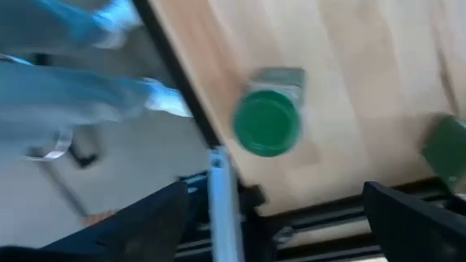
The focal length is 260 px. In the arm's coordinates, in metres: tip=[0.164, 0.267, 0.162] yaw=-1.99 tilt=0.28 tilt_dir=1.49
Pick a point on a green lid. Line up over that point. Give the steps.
Green lid: at (267, 120)
Going straight down, the gripper lands at: (294, 136)
Offset right in the picture ≈ -0.018 m
Offset up in the picture ≈ 0.008 m
Picture right, in the arm's axes = (cos(yaw), sin(yaw)) = (cos(-1.99), sin(-1.99)) = (-0.407, -0.913)
Picture up, in the arm's axes = (-sin(yaw), cos(yaw)) = (0.913, -0.407)
Move = offset right × picture right + offset up × picture up = -0.018 × (-0.407, -0.913) + 0.008 × (0.913, -0.407) = (0.015, 0.013) m
Target = tip + move = (0.164, 0.267) + (0.015, 0.013) = (0.179, 0.280) m
Distance to move = √(0.015² + 0.013²) = 0.01985 m
Already lined up (within 0.02 m)? 0.01985 < 0.02, so yes
